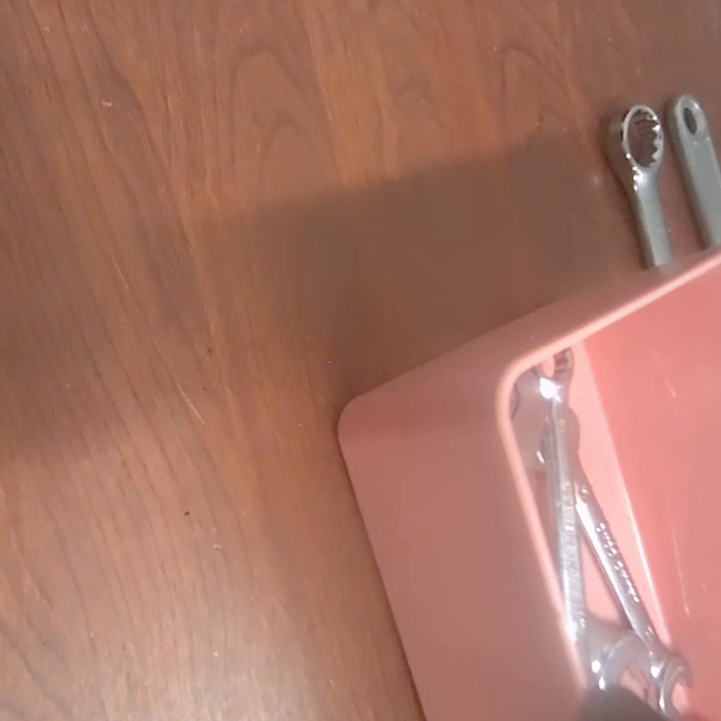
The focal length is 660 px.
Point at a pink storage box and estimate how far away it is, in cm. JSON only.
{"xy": [717, 460], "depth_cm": 26.4}
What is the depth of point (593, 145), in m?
0.315
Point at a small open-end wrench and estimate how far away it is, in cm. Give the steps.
Pixel: (633, 146)
Endpoints: (632, 107), (642, 241)
Size in the image = sqrt((642 - 632)**2 + (241 - 107)**2) = 134 px
Actual size ~ 6.3 cm
Depth = focal length * actual size / size in the image = 660 * 6.3 / 134 = 31.0 cm
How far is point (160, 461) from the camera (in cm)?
19.7
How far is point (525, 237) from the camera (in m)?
0.285
